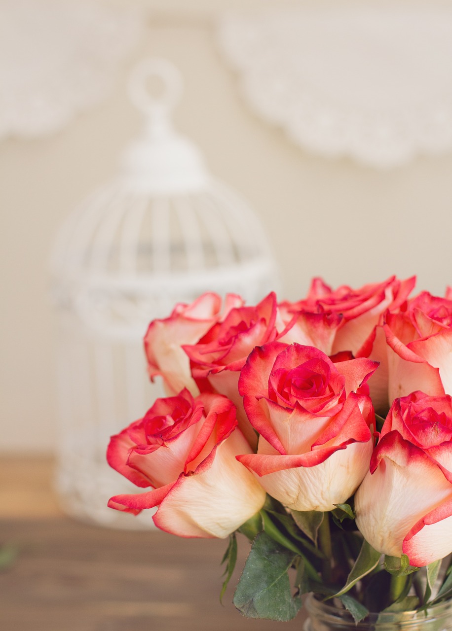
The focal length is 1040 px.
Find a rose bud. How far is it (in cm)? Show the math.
Pixel: (308, 423)
Endpoints: (293, 344), (324, 509)
Apparent size = sqrt((324 - 293)^2 + (509 - 344)^2) = 168 px
Actual size ≈ 6.3 cm
Depth = focal length * actual size / apparent size = 1040 * 6.3 / 168 = 39.0 cm
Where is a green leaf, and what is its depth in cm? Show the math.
Pixel: (267, 582)
Endpoints: (265, 532), (268, 618)
Apparent size = sqrt((268 - 265)^2 + (618 - 532)^2) = 86 px
Actual size ≈ 3.4 cm
Depth = focal length * actual size / apparent size = 1040 * 3.4 / 86 = 41.1 cm
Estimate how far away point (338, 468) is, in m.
0.388
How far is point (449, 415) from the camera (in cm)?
38.7
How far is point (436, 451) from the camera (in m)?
0.376
